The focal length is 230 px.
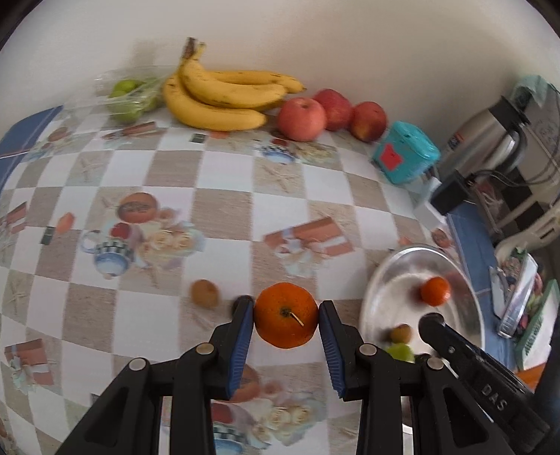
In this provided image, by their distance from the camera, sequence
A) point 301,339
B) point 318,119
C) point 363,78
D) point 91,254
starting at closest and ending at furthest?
point 301,339
point 91,254
point 318,119
point 363,78

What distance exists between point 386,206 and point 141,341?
13.97 inches

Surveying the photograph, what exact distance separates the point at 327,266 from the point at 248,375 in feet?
0.457

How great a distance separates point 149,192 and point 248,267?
0.146 metres

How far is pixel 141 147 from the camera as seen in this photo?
0.267 meters

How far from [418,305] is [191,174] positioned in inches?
13.13

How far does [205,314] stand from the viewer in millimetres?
190

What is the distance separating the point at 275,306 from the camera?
115 mm

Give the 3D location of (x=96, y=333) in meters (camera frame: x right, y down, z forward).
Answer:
(-0.176, 0.095, 0.149)

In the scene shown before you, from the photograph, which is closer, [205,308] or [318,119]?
[205,308]

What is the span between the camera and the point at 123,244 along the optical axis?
20.1cm

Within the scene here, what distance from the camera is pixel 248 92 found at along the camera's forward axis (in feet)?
0.935

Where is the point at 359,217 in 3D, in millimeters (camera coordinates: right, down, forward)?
(105, -14, 292)

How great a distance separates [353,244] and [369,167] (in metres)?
0.164

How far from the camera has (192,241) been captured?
0.729 feet

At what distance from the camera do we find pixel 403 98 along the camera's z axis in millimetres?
403

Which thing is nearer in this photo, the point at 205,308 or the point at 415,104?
the point at 205,308

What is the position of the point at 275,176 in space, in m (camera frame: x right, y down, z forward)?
(-0.006, -0.065, 0.291)

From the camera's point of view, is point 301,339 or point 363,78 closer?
point 301,339

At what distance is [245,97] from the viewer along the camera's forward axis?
28.6 centimetres

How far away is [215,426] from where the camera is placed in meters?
0.136

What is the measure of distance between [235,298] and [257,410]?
0.108m

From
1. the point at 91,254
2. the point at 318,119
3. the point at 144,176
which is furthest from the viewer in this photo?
the point at 318,119
